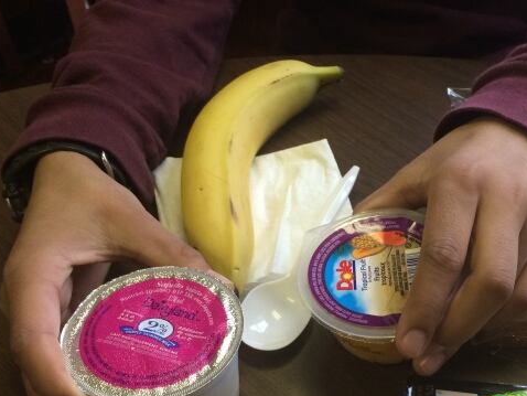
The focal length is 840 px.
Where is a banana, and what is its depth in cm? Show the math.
Pixel: (236, 153)
Edge pixels: (201, 250), (278, 61)
Apparent size = sqrt((278 - 201)**2 + (250 - 61)**2) = 204 px
True size ~ 11.8 cm
Distance from the camera = focal length * true size / apparent size = 840 * 11.8 / 204 = 48.6 cm
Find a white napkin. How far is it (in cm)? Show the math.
Pixel: (270, 203)
Edge pixels: (158, 214), (347, 201)
Apparent size = sqrt((347 - 158)**2 + (214 - 201)**2) = 189 px
True size ~ 11.0 cm
Distance from the camera = focal length * true size / apparent size = 840 * 11.0 / 189 = 48.9 cm
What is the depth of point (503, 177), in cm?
39.6
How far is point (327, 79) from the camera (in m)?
0.56
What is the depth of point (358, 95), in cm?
55.9
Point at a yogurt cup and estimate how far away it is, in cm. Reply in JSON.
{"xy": [160, 353], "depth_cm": 35.8}
